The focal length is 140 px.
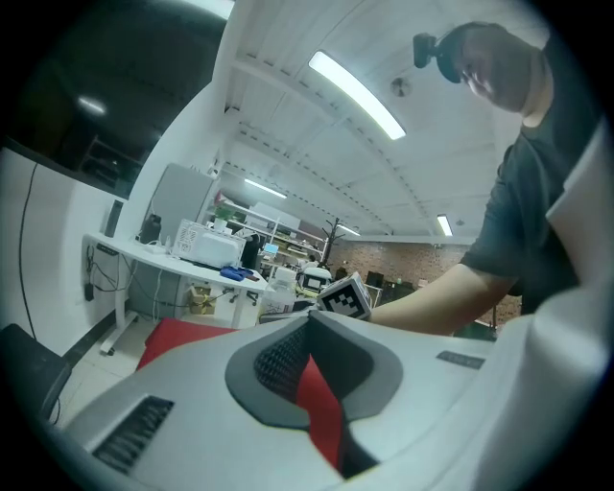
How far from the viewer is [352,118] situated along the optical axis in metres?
1.514

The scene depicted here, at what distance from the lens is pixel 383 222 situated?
4.420 meters

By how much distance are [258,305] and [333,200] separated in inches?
129.51

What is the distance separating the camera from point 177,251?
73.8 cm

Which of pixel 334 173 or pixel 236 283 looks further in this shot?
pixel 334 173

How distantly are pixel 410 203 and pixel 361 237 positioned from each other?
9.066 feet

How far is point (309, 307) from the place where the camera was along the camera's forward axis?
0.259m

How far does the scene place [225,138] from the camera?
173.4 cm

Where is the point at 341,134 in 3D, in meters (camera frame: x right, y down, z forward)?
(0.488, -1.637, 1.859)

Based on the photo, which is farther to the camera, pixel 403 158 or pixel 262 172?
pixel 262 172

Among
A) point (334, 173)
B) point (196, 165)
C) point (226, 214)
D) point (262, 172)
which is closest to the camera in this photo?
point (226, 214)

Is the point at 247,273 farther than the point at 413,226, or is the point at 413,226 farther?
the point at 413,226

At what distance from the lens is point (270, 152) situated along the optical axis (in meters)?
2.543

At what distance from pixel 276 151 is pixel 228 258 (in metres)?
2.561

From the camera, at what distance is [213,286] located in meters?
2.362

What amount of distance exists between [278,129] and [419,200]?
319.8cm

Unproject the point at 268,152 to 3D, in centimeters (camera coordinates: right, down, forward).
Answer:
(-79.0, -177.5, 252.3)

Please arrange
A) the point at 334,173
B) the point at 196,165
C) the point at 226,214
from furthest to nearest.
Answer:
the point at 334,173 → the point at 196,165 → the point at 226,214

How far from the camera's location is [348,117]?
4.988ft

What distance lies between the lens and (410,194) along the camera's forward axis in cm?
256.0

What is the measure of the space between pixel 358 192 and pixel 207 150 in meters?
3.085

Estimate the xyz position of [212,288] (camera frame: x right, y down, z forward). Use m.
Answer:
(-1.719, 0.804, 2.267)

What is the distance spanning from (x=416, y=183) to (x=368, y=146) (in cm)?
130.6
